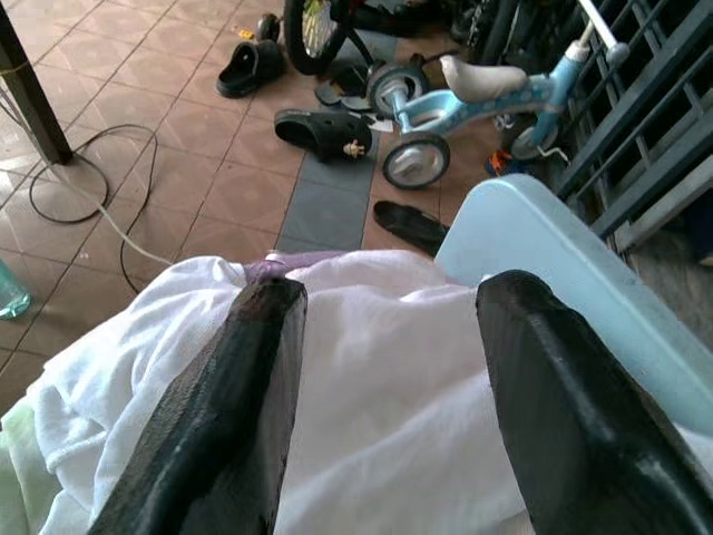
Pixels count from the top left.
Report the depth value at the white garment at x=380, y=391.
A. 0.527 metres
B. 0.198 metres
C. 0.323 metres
B
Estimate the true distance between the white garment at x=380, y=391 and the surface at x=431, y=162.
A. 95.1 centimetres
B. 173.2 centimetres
A
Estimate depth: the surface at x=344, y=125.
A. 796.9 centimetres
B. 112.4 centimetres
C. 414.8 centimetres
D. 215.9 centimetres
B
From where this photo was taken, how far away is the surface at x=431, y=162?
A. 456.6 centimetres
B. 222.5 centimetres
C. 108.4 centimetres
C
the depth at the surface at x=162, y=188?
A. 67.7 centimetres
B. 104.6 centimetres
B
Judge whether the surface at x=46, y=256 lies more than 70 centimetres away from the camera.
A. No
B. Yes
B
